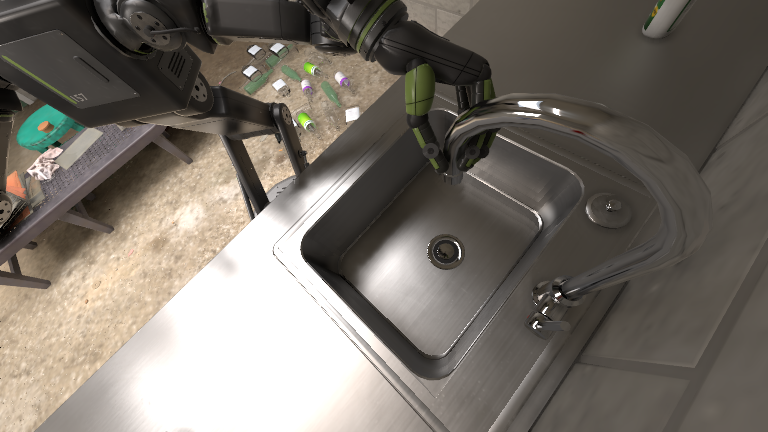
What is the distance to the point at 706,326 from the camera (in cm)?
24.2

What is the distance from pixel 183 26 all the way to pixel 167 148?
1.81 m

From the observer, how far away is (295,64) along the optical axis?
2.32 m

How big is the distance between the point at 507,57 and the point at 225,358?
89.3cm

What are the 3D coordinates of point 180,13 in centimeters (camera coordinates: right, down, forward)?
(-34.5, -34.3, 47.1)

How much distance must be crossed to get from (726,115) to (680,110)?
0.07m

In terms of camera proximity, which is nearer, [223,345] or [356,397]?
[356,397]

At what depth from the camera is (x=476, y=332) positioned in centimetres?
48.0

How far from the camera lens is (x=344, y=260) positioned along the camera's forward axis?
72.6 cm

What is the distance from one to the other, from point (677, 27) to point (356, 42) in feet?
2.63

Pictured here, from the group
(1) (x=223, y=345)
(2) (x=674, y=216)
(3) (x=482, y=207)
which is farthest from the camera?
(3) (x=482, y=207)

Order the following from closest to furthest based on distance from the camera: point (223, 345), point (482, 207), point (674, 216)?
point (674, 216) → point (223, 345) → point (482, 207)

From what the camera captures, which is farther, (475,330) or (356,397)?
(475,330)

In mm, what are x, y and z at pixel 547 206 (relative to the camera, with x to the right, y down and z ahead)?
(373, -22, 634)

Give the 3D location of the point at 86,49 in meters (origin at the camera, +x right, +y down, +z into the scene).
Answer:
(-0.537, -0.301, 0.501)

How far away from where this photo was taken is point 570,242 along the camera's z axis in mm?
474

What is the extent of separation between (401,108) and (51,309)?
257.7 cm

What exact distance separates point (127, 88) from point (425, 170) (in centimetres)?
69.8

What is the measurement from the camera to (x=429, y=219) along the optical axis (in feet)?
2.38

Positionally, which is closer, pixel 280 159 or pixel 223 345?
pixel 223 345

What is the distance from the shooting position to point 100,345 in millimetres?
1600

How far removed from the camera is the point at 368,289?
683 mm

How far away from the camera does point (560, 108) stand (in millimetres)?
172
